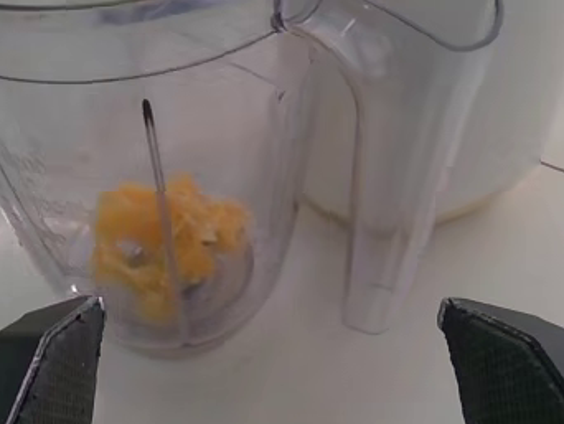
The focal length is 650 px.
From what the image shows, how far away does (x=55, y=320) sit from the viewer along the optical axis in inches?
3.20

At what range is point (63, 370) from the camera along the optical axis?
76mm

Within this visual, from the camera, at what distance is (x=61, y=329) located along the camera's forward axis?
0.079 m

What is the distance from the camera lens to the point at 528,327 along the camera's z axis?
0.082 m

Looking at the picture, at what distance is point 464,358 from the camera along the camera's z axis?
9.6cm
